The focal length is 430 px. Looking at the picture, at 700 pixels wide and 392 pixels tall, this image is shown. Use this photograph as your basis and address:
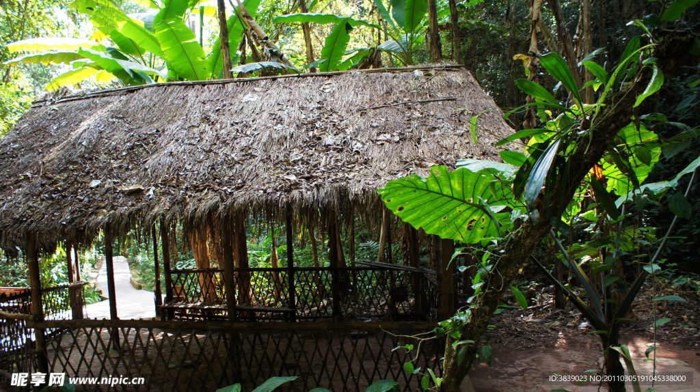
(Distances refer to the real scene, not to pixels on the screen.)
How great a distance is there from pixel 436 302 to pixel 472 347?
9.82 ft

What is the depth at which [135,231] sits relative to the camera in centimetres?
366

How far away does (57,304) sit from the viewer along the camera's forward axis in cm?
670

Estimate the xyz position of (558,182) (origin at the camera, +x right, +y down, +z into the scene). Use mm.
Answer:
(791, -51, 1642)

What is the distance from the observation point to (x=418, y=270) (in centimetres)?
503

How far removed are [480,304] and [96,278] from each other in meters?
12.5

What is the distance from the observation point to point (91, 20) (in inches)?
232

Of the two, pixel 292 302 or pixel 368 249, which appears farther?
pixel 368 249

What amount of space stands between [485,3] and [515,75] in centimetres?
155

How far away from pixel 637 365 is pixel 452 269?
192 cm

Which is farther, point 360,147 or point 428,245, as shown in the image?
point 428,245

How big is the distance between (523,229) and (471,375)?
2.77 metres

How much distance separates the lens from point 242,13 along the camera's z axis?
20.6ft

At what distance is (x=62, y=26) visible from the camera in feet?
31.6

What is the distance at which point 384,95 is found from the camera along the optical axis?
14.0ft

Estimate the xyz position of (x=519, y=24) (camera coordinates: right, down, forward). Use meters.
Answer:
(3.11, -3.16, 7.97)

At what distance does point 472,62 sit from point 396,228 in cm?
546

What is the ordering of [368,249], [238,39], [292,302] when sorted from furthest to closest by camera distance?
[368,249]
[238,39]
[292,302]

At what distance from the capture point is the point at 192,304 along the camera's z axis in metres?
5.70

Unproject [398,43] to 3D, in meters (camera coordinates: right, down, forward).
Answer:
(0.71, -2.27, 6.43)

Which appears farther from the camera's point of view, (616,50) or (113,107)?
(616,50)

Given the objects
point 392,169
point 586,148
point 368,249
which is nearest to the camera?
point 586,148

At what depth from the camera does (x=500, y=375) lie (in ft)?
13.1
